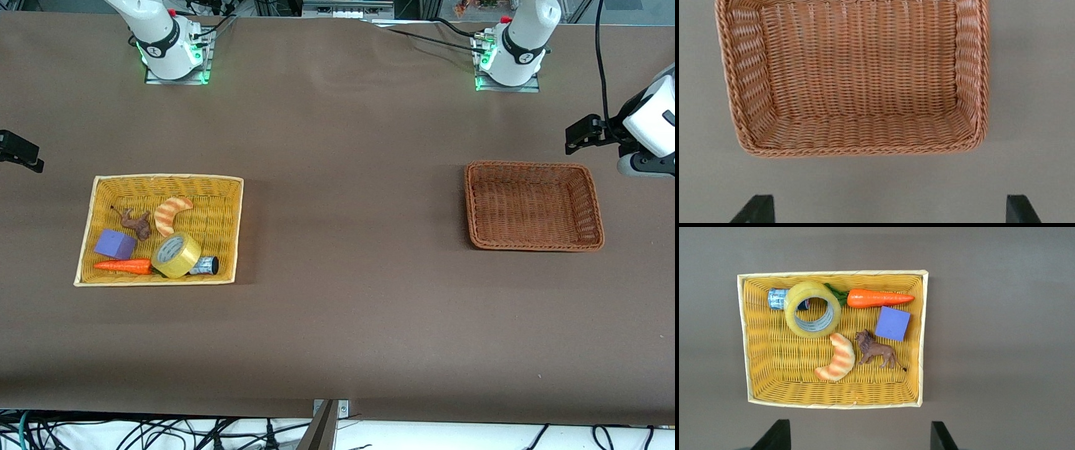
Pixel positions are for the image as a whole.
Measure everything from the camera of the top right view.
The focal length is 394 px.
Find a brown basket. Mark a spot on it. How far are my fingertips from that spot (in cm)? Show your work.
Where the fingertips would meet: at (891, 203), depth ≈ 16.4 cm
Brown basket: at (979, 61), depth ≈ 50.8 cm
Forward = object depth - fingertip depth = 50.8 - 16.4 = 34.4 cm
Right of the fingertips ≈ 9.2 cm
Down from the fingertips ≈ -5.4 cm
Distance = √(forward² + right² + down²) = √(34.4² + 9.2² + (-5.4)²) = 36.0 cm
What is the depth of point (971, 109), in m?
0.545
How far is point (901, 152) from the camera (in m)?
0.532
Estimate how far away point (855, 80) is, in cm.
57.0
